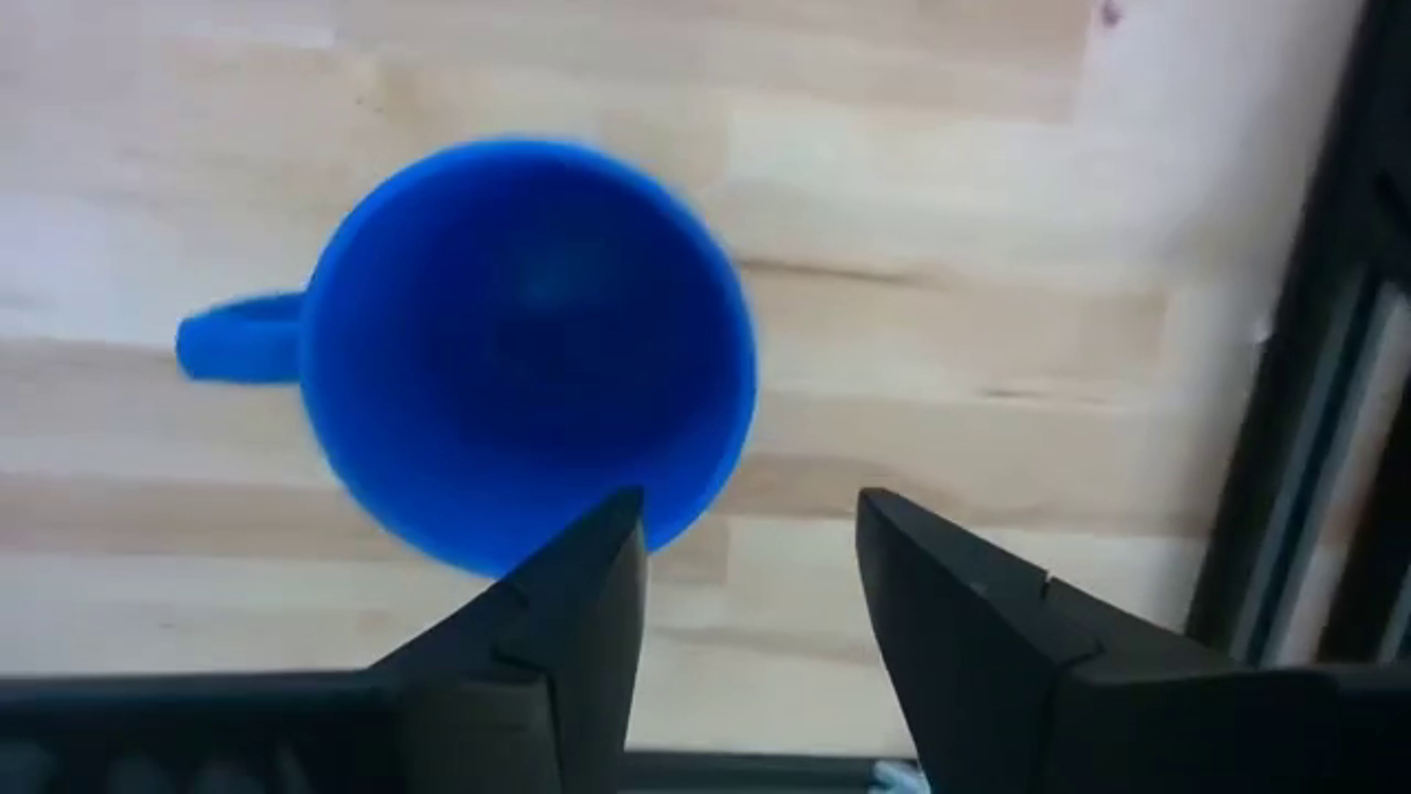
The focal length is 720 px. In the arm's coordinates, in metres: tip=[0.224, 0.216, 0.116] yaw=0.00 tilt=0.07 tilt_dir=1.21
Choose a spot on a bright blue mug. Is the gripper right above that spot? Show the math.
Bright blue mug: at (530, 351)
Spot straight below the gripper: (756, 451)
Error right in the image ≈ -0.062 m
Error up in the image ≈ -0.002 m
Image right, in the arm's axes = (cos(yaw), sin(yaw)) = (cos(0.00), sin(0.00)) = (1.000, 0.000)
Image up, in the arm's axes = (-sin(yaw), cos(yaw)) = (0.000, 1.000)
Move = error right · image right + error up · image up = -0.062 · (1.000, 0.000) + (-0.002) · (0.000, 1.000) = (-0.062, -0.002) m
Goal = tip + move = (0.224, 0.216) + (-0.062, -0.002) = (0.162, 0.214) m
Distance to move = √((-0.062)² + (-0.002)²) = 0.062 m
Lined up (within 0.02 m)? 0.062 ≥ 0.02, so no
